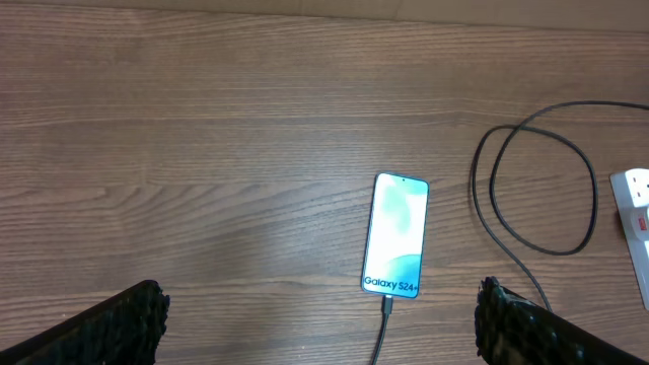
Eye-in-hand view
Would the phone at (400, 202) remain out ahead of the end effector after it moves 500 millimeters forward?
no
right of the claw: the phone?
yes
